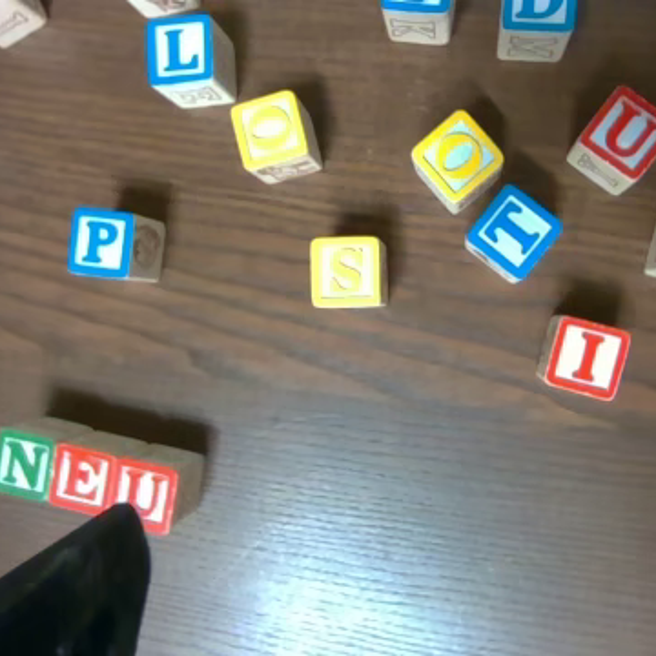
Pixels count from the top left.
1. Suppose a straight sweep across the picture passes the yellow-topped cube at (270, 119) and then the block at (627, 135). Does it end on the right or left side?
right
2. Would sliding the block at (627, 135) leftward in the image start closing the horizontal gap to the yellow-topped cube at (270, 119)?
yes
